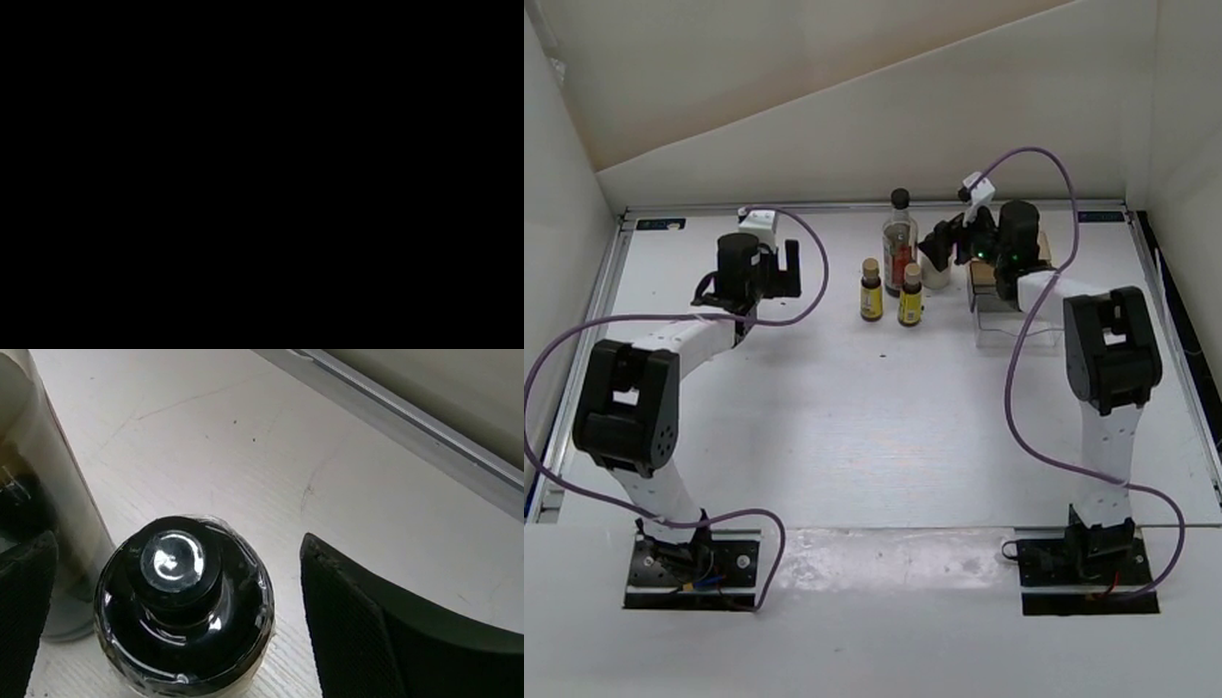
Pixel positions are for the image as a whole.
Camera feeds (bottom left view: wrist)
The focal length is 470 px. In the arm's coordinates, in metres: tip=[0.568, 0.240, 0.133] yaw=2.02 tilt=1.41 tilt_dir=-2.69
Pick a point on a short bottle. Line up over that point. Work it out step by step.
Short bottle: at (185, 617)
Going straight down, the gripper lands at: (176, 544)
Error right in the image ~ 0.004 m
Error up in the image ~ -0.025 m
Image right, in the arm's axes = (cos(yaw), sin(yaw)) = (cos(2.02), sin(2.02)) = (-0.434, 0.901)
Image up, in the arm's axes = (-sin(yaw), cos(yaw)) = (-0.901, -0.434)
Move = error right * image right + error up * image up = 0.004 * (-0.434, 0.901) + (-0.025) * (-0.901, -0.434) = (0.021, 0.014) m
New position = tip + move = (0.568, 0.240) + (0.021, 0.014) = (0.589, 0.254) m
Length of the move = sqrt(0.021**2 + 0.014**2) = 0.025 m
Lined up already (within 0.02 m)? 0.025 >= 0.02, so no
